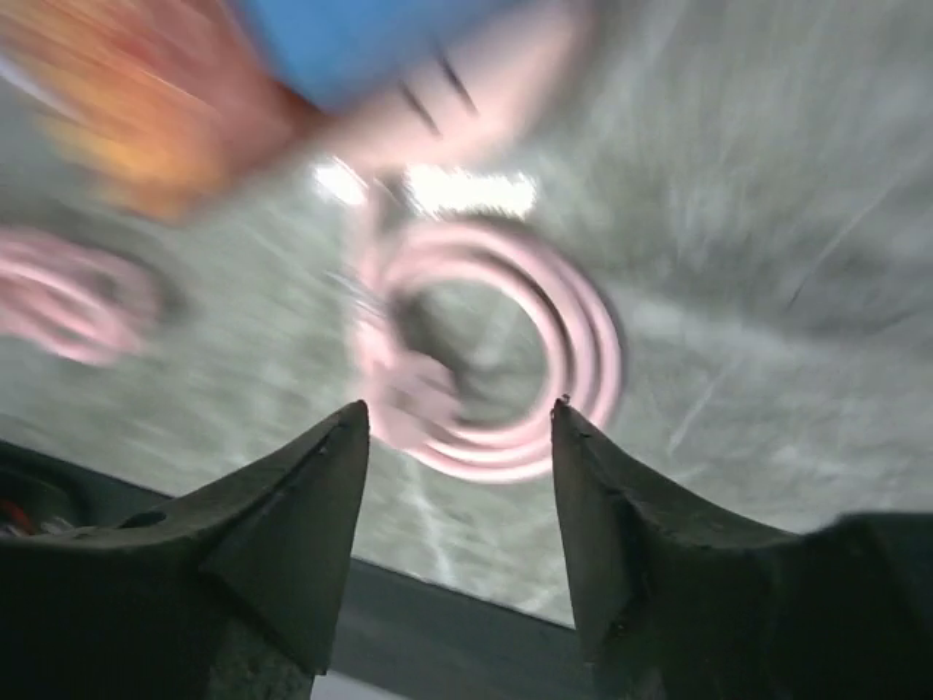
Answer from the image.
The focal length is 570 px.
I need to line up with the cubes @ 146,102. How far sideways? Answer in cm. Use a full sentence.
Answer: Relative to the jaws, the side-to-side position of the cubes @ 146,102 is 6.2 centimetres to the left.
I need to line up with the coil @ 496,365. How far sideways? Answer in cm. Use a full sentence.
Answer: Relative to the jaws, the side-to-side position of the coil @ 496,365 is 1.2 centimetres to the right.
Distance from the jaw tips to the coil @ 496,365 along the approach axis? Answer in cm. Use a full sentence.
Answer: Measured along the approach axis, the fingertips are short of the coil @ 496,365 by 5.6 centimetres.
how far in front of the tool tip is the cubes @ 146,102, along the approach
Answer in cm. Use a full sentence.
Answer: Along the tool axis, the cubes @ 146,102 sits beyond the tool tip by 3.0 centimetres.
